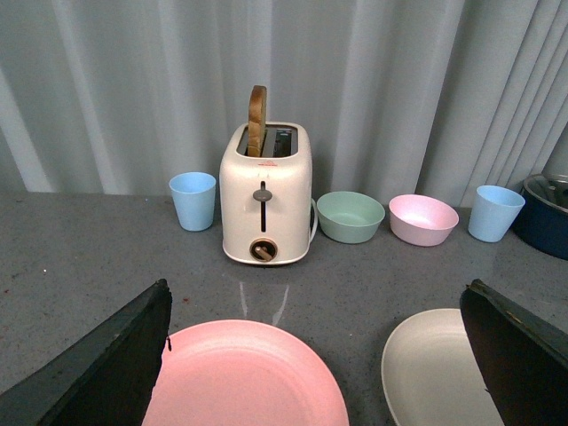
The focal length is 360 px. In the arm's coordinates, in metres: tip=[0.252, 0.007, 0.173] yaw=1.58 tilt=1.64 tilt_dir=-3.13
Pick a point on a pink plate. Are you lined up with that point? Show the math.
Pink plate: pixel (248, 378)
Where the gripper would land if lowered vertically: below the picture
Offset right in the picture ≈ -0.040 m
Offset up in the picture ≈ 0.189 m
Picture right, in the arm's axes = (cos(yaw), sin(yaw)) = (cos(1.58), sin(1.58)) = (-0.009, 1.000)
Picture up, in the arm's axes = (-sin(yaw), cos(yaw)) = (-1.000, -0.009)
Move = offset right × picture right + offset up × picture up = -0.040 × (-0.009, 1.000) + 0.189 × (-1.000, -0.009) = (-0.189, -0.042) m
New position = tip + move = (0.252, 0.007) + (-0.189, -0.042) = (0.063, -0.035) m
Distance to move = √((-0.189)² + (-0.042)²) = 0.194 m
Lined up (within 0.02 m)? 0.194 ≥ 0.02, so no
